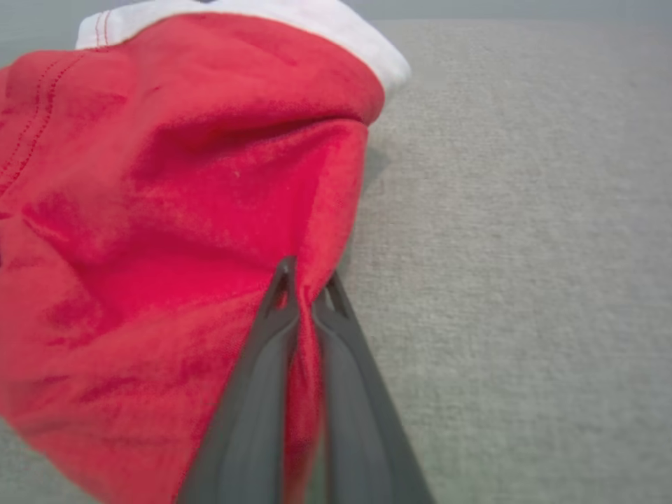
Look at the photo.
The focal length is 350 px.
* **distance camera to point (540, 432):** 4.0in.
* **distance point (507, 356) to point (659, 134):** 6.4in.
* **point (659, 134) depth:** 7.1in.
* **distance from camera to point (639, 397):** 4.3in.
